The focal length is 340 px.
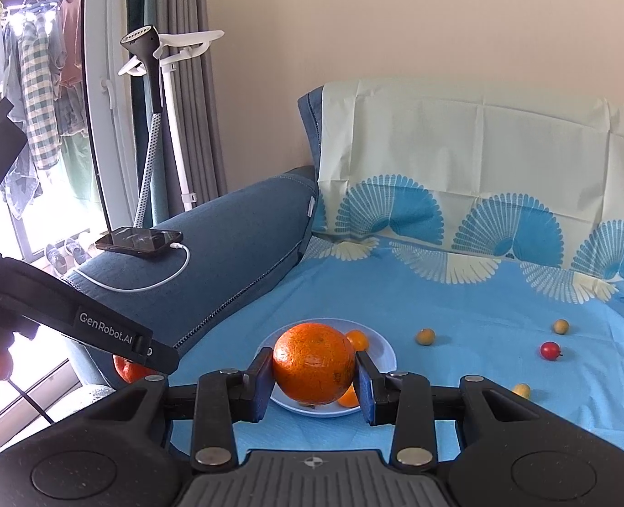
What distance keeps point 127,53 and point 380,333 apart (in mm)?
1172

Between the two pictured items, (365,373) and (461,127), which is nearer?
(365,373)

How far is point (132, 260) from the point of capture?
0.452 meters

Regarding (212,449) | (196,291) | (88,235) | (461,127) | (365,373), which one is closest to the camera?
(212,449)

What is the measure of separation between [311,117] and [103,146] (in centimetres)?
74.3

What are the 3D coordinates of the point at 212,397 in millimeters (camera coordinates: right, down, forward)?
(-25, 36, 79)

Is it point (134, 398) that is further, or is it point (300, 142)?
point (300, 142)

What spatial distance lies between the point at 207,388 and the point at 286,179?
80.6 centimetres

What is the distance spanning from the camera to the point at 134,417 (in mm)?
65

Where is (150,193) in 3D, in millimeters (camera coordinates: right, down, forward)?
(-493, -191, 956)

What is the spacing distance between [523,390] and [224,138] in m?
1.156

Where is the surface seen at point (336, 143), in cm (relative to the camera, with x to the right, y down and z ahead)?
(5.8, -26.7, 79.7)

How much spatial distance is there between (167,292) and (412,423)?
1.453ft

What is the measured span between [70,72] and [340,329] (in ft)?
5.513

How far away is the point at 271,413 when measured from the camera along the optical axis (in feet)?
1.257

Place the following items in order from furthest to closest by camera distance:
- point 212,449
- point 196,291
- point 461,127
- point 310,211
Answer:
point 310,211, point 461,127, point 196,291, point 212,449

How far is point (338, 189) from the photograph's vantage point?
0.797 metres

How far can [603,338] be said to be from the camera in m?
0.419

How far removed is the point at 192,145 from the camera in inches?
40.96

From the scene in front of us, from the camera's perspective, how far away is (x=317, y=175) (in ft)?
2.926

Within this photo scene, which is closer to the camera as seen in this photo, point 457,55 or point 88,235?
point 457,55

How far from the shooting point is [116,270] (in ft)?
1.396

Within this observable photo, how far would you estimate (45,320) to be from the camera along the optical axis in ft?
0.339
